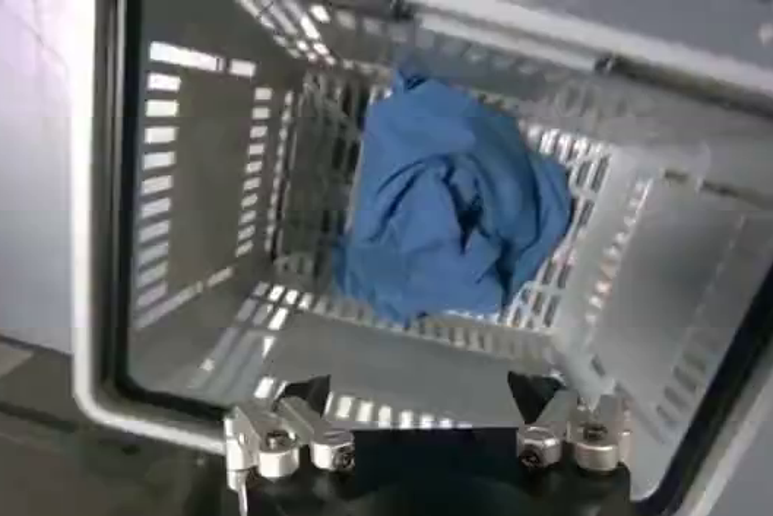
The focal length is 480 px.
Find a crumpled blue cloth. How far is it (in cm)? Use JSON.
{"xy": [446, 206], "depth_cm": 35.4}
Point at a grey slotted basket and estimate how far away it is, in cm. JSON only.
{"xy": [111, 293], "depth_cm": 28.7}
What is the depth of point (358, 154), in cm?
43.5
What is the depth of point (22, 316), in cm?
51.2
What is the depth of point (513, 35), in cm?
22.8
